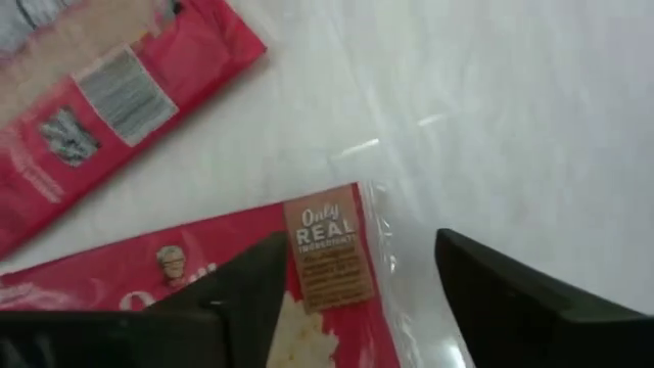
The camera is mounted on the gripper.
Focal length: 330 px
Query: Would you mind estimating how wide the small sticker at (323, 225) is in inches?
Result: 1.0 in
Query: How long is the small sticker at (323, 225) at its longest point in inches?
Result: 1.6 in
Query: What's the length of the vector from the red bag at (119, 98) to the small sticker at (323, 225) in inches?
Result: 3.9 in
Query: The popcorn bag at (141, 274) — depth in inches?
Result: 4.9 in
